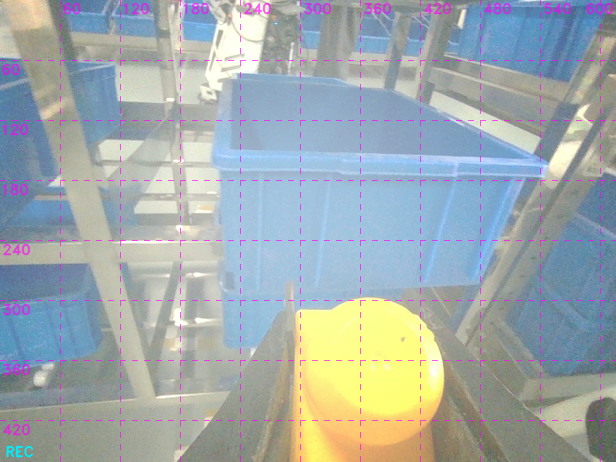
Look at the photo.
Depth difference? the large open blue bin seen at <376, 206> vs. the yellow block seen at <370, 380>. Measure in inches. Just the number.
13.4
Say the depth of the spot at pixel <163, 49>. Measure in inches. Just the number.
40.8
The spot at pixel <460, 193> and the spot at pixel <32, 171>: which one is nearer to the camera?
spot at pixel <460, 193>
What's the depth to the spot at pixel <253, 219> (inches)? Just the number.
15.5
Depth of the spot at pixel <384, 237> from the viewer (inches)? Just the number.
17.1
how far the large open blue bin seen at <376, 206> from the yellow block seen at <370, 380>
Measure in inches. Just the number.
13.8
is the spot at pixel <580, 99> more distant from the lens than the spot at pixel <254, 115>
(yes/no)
No.
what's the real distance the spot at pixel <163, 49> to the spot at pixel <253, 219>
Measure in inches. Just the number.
34.7
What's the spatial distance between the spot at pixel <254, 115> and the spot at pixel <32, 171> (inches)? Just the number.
15.8
